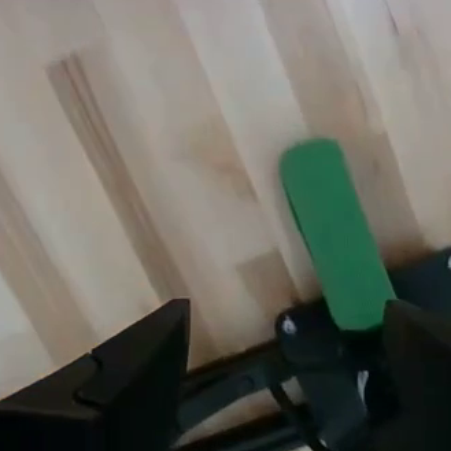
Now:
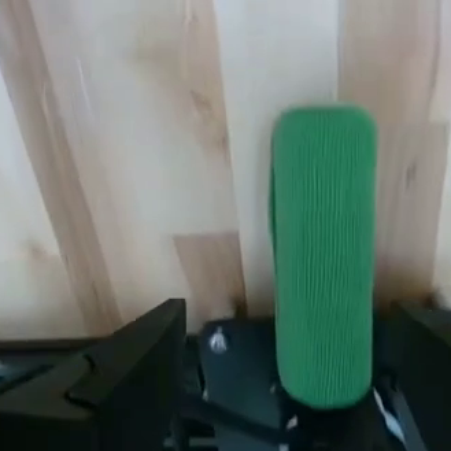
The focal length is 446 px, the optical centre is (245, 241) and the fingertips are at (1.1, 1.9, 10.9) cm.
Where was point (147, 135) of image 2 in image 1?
[201, 201]
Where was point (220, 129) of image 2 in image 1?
[245, 181]
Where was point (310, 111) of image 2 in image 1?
[296, 148]
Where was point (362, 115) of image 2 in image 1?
[328, 141]
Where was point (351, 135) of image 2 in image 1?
[326, 155]
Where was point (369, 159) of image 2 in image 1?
[343, 168]
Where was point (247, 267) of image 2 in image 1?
[292, 270]
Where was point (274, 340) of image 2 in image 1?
[326, 308]
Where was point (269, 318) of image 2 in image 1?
[319, 297]
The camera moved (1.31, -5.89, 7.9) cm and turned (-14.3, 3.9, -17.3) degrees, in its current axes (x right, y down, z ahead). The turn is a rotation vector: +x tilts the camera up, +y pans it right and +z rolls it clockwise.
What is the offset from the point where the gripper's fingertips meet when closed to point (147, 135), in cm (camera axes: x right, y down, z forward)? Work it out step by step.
Same point in image 1: (201, 201)
Lens distortion: small
Corrected for the turn = (201, 201) rotated by (14.3, -3.9, 17.3) degrees = (199, 67)
Parallax in y = 67 - 135 = -68 px
Pixels from centre = 67 - 241 = -174 px
Depth = (focal length * move down - pixels from centre * move ahead) / parallax = (446 * (-5.89) - (-174) * 7.9) / (-68) = (-2626.94 - (-1374.6)) / (-68) = -1252.34 / (-68) = 18.4 cm
Right of the camera = (x - centre x) * depth / focal length = (147 - 245) * 18.4 / 446 = -4.0 cm
Down from the camera = (y - centre y) * depth / focal length = (135 - 241) * 18.4 / 446 = -4.4 cm
Offset = (right, down, depth) - fingertips = (-4.0, -4.4, 18.4) - (1.1, 1.9, 10.9) = (-5.1, -6.3, 7.5) cm
Between the fingers? no
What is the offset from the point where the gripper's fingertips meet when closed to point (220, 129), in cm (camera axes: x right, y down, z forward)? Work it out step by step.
Same point in image 1: (245, 181)
Lens distortion: small
Corrected for the turn = (245, 181) rotated by (14.3, -3.9, 17.3) degrees = (251, 61)
Parallax in y = 61 - 129 = -68 px
Pixels from centre = 61 - 241 = -180 px
Depth = (focal length * move down - pixels from centre * move ahead) / parallax = (446 * (-5.89) - (-180) * 7.9) / (-68) = (-2626.94 - (-1422)) / (-68) = -1204.94 / (-68) = 17.7 cm
Right of the camera = (x - centre x) * depth / focal length = (220 - 245) * 17.7 / 446 = -1.0 cm
Down from the camera = (y - centre y) * depth / focal length = (129 - 241) * 17.7 / 446 = -4.4 cm
Offset = (right, down, depth) - fingertips = (-1.0, -4.4, 17.7) - (1.1, 1.9, 10.9) = (-2.1, -6.3, 6.8) cm
Between the fingers? no
